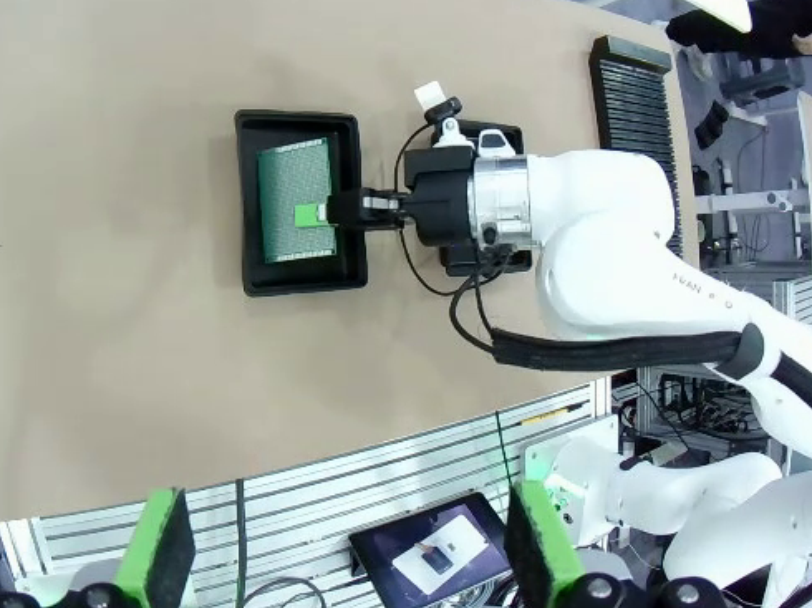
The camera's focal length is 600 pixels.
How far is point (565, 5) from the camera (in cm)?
80.3
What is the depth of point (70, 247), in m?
0.54
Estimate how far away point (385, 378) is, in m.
0.70
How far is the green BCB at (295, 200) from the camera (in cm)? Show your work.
Physical size ≈ 12.5 cm
Opposite edges: (292, 145), (300, 259)
Size in the image = √((300 − 292)² + (259 − 145)²) = 114 px
Depth = focal length × physical size / size in the image = 600 × 12.5 / 114 = 65.8 cm
